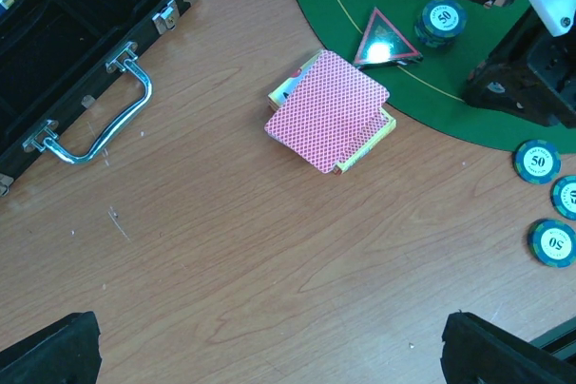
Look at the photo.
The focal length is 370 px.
### If the gripper moved right, as seen from its wrist camera, would that carry it toward the blue chip at x=536, y=157?
Yes.

### If the triangle at x=384, y=46 stays put and the blue chip at x=536, y=157 is nudged so they touch, which way is the blue chip at x=536, y=157 nudged, right or left, as the camera sees it?
Left.

### If rows were numbered upward starting from the bottom edge, which of the triangle at x=384, y=46 or the blue chip at x=536, y=157 would be in a higher-numbered row?
The triangle.

